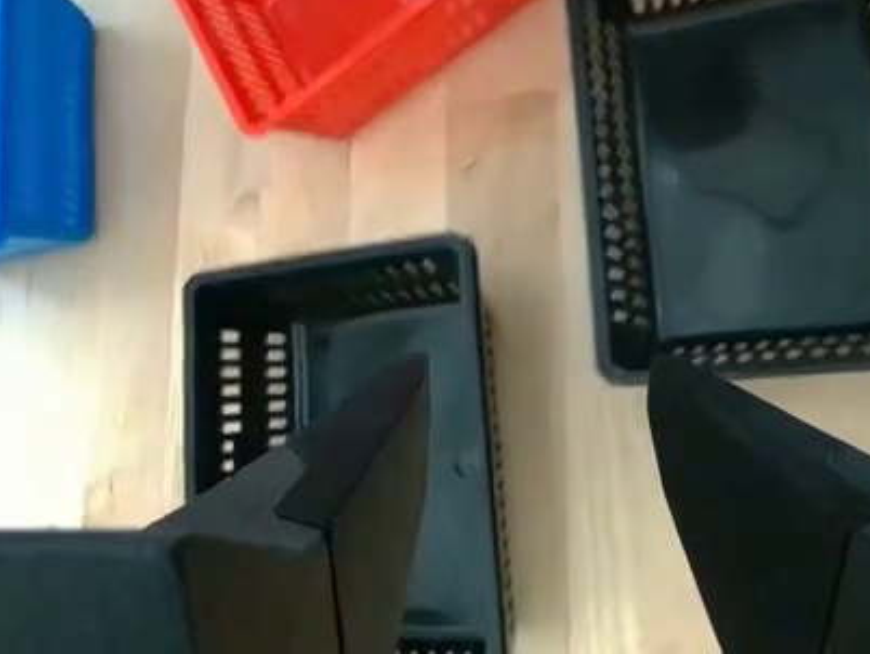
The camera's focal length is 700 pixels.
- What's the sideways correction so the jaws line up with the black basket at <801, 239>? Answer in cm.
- It's 9.9 cm to the right.
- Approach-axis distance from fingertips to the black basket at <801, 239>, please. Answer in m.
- Roughly 0.132 m ahead of the tips.
